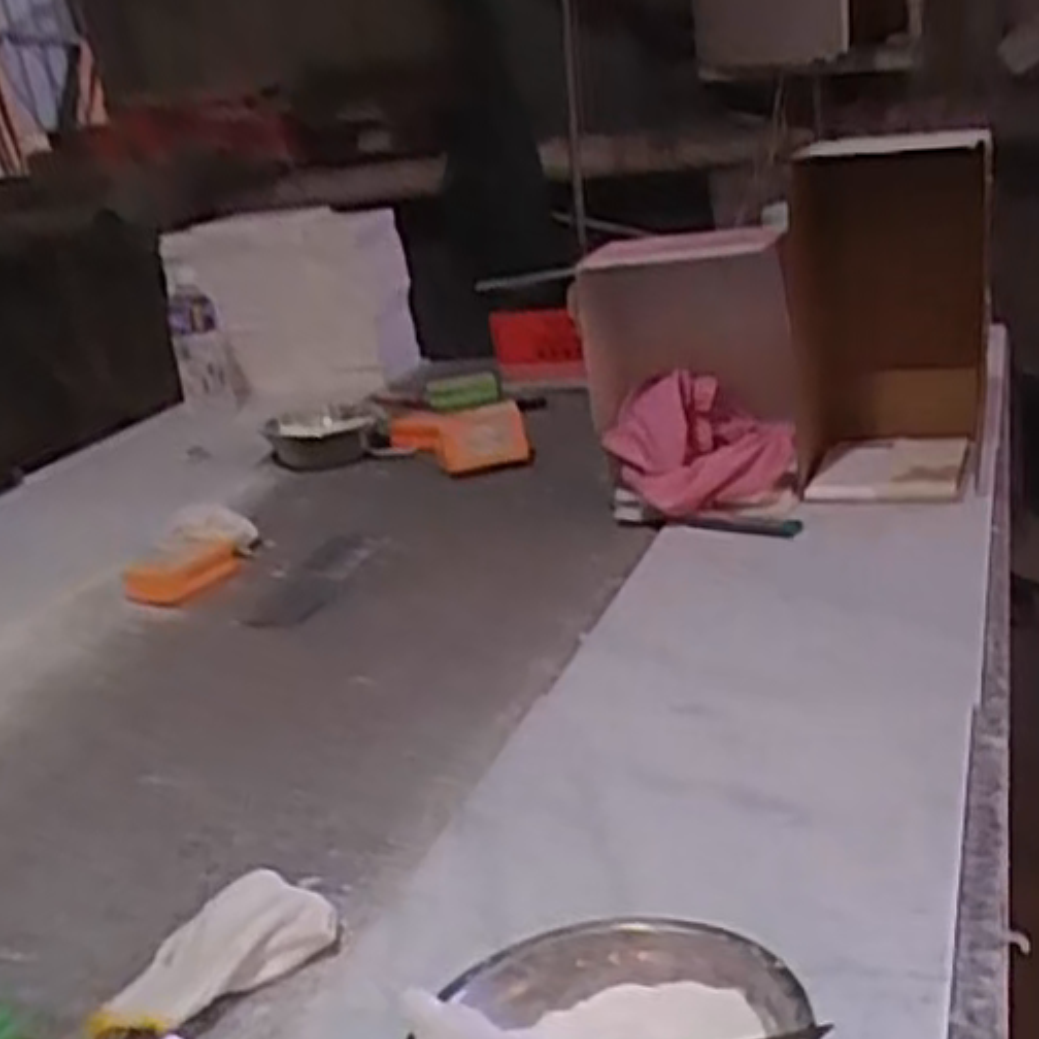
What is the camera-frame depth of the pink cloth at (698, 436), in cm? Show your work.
Edges: (604, 444), (795, 444)
Physical size across the view ≈ 18.5 cm
Size in pixels = 795 − 604 = 191 px
Focal length ≈ 1370 px
Distance from the camera = focal length × physical size / size in pixels = 1370 × 18.5 / 191 = 132.7 cm
